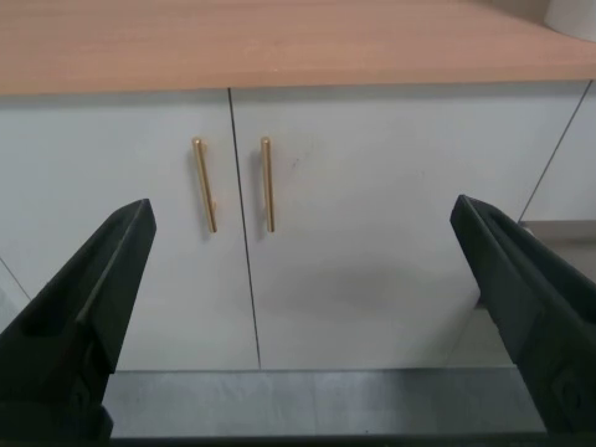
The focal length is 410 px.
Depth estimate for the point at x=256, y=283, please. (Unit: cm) 65.4 centimeters or so.
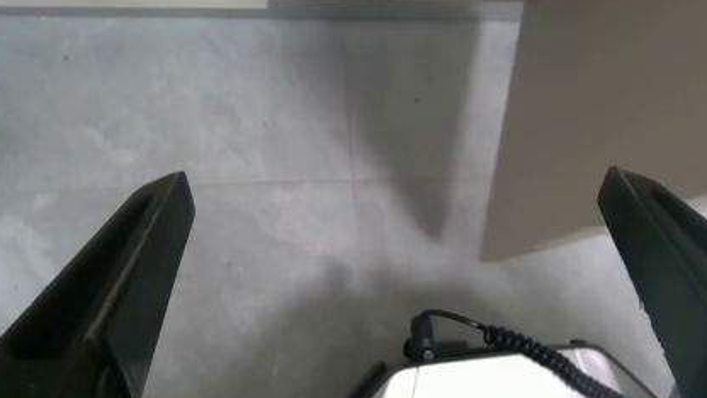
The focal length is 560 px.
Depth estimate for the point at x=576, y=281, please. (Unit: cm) 86.2 centimeters or so.
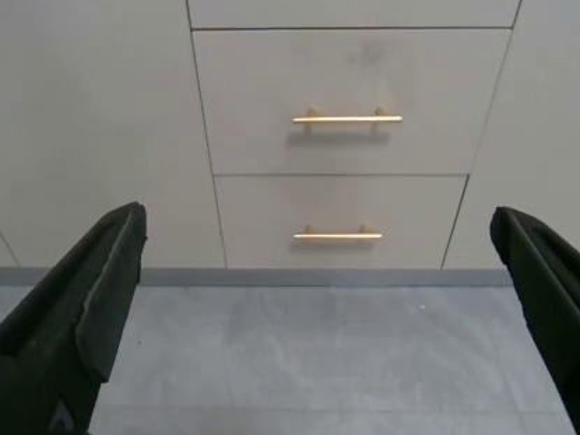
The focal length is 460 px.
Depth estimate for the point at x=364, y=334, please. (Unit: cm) 84.2 centimeters or so.
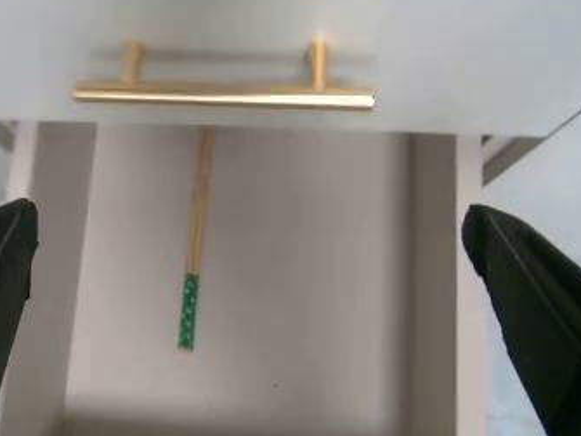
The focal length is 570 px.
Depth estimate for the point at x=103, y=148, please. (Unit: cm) 54.0 centimeters or so.
